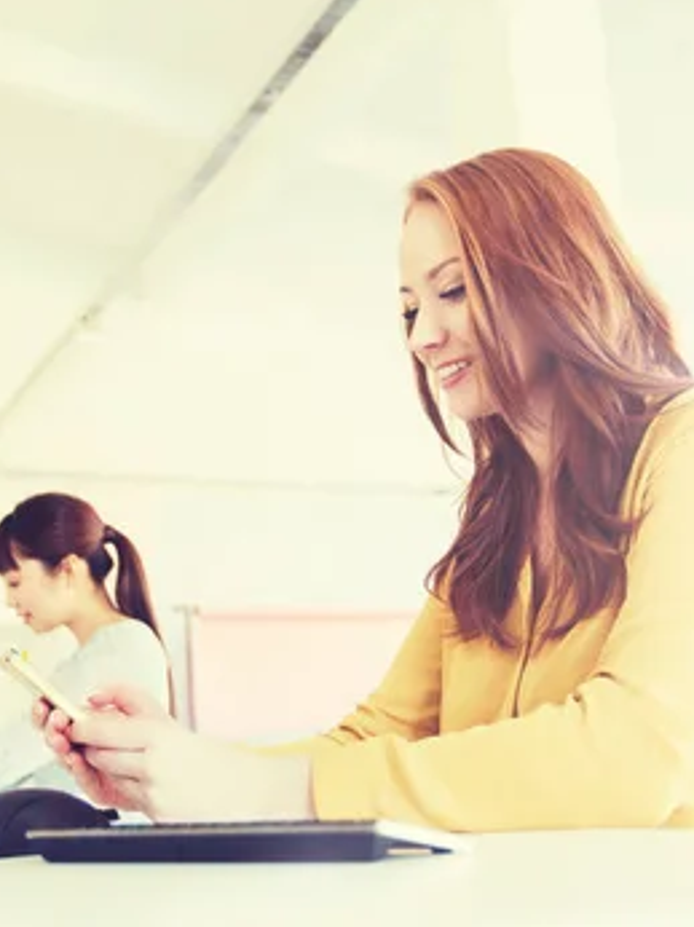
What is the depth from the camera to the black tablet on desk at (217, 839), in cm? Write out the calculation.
Edges: (28, 848), (457, 839)
Actual size parallel to the image plane ≈ 21.6 cm
Size in pixels = sqrt((457 - 28)^2 + (848 - 839)^2) = 429 px
Focal length ≈ 1160 px
Distance from the camera = focal length * actual size / size in pixels = 1160 * 21.6 / 429 = 58.4 cm
